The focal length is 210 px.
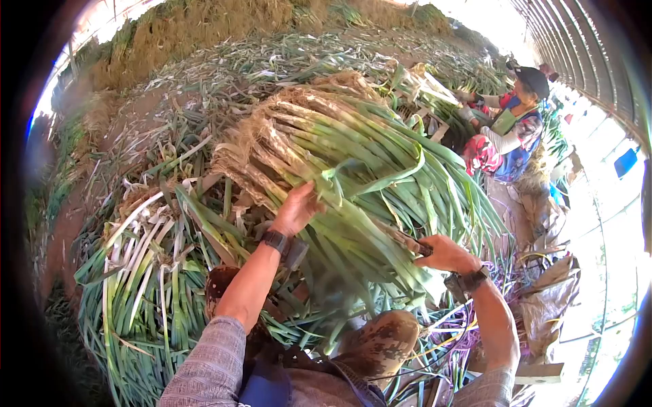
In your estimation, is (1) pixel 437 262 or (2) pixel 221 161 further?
(2) pixel 221 161

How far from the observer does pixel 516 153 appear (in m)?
0.855

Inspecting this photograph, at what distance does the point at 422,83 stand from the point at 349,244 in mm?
1018

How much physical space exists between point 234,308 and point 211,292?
4.52 inches

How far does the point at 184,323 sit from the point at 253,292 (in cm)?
58.7

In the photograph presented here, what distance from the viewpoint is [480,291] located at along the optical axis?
30.8 centimetres

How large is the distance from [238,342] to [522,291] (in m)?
1.607

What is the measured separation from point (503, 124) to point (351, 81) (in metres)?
0.877

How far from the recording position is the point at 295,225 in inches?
18.08

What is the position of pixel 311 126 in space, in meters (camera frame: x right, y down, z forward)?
(-0.101, -0.276, 0.671)

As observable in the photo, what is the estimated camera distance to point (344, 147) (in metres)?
0.611

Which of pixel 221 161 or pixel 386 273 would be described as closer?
pixel 386 273

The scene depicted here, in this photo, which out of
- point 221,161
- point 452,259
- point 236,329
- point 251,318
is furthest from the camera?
point 221,161

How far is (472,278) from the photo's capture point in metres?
0.322

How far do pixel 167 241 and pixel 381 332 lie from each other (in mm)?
848

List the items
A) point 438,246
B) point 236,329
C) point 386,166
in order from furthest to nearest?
point 386,166 → point 438,246 → point 236,329

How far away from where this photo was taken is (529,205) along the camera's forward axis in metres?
1.432

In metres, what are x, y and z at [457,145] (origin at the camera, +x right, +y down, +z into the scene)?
(0.791, -0.414, 1.209)

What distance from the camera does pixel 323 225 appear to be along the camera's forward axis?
0.543 metres

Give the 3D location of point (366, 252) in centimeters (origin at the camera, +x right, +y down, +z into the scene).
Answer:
(6.7, 11.6, 52.9)

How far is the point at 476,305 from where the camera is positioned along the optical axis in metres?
0.311

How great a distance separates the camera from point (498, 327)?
25.6 cm

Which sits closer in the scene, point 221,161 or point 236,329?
point 236,329
